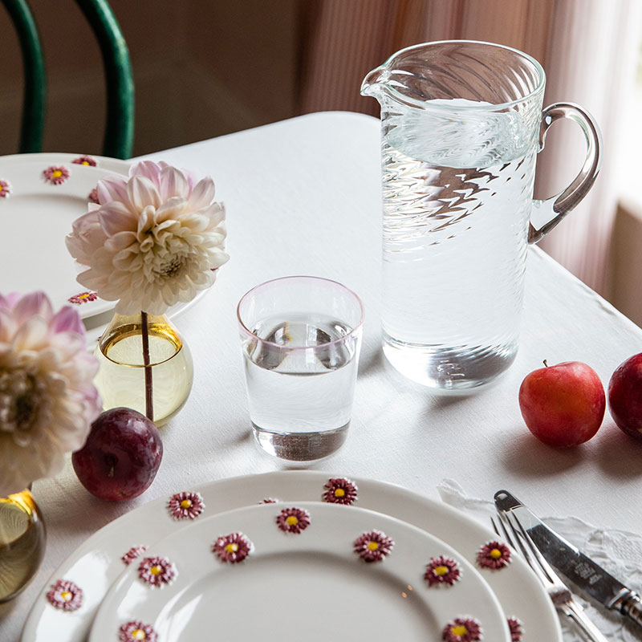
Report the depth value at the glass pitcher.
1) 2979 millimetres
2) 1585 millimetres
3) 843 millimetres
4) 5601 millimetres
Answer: 3)
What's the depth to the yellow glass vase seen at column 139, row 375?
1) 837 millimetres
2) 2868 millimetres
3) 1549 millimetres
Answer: 1)
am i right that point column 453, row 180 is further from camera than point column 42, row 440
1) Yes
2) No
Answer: 1)
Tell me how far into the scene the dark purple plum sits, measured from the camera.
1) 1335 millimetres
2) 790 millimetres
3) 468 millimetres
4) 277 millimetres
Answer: 2)
